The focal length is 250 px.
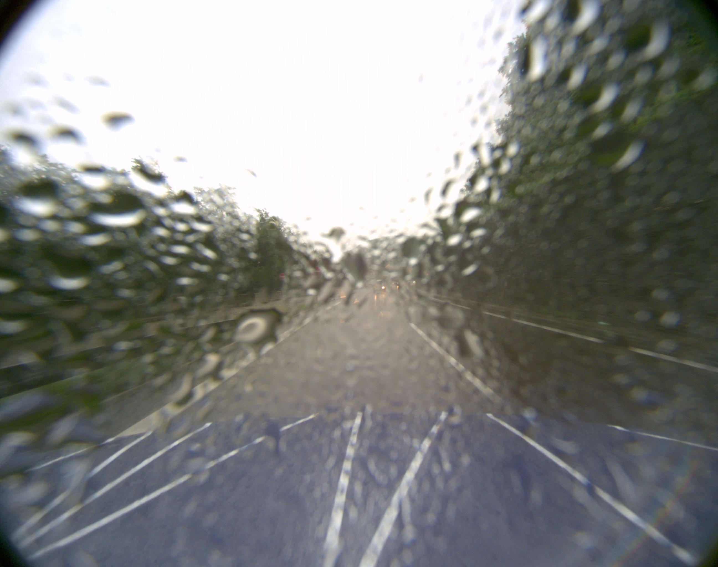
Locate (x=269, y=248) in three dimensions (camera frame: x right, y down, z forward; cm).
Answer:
(-1484, -617, 4140)

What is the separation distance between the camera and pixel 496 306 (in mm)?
13792

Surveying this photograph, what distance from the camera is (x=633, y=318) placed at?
22.1 ft

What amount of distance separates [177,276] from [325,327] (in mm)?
22268

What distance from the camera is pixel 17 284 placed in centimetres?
1195

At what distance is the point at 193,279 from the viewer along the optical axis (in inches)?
926

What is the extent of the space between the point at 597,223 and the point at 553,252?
202 cm

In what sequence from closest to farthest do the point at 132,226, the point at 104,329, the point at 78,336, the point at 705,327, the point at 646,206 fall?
1. the point at 705,327
2. the point at 646,206
3. the point at 78,336
4. the point at 104,329
5. the point at 132,226

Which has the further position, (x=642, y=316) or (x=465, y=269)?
(x=465, y=269)

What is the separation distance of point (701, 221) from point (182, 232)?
94.6 feet

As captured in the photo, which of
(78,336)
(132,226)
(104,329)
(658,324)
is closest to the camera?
(658,324)

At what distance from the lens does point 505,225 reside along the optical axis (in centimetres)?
1530

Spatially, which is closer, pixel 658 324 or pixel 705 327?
pixel 705 327

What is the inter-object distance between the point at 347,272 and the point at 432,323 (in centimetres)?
5631

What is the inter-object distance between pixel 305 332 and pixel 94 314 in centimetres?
941

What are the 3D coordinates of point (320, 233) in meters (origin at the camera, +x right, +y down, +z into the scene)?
(-2.75, -3.67, 17.59)

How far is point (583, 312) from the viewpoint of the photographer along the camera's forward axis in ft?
27.4

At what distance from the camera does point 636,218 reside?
290 inches

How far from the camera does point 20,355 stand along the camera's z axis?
7113mm

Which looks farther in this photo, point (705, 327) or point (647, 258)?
point (647, 258)

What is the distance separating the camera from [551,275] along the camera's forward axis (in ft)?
33.3

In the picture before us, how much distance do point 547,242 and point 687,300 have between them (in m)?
5.78

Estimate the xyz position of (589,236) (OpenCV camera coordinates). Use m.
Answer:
(8.07, -1.74, 8.90)
